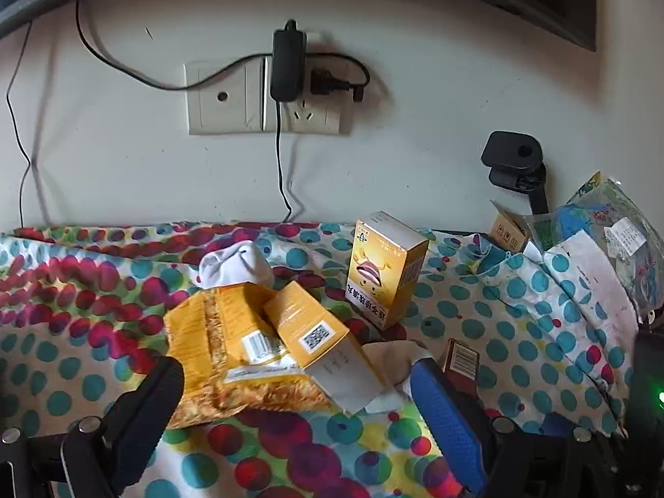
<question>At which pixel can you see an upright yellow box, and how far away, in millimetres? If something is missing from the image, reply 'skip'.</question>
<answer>(384, 267), 226 mm</answer>
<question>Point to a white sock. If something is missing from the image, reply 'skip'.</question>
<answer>(235, 265)</answer>
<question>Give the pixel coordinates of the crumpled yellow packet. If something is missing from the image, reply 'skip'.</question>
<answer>(230, 351)</answer>
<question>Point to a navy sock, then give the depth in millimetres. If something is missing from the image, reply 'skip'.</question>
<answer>skip</answer>
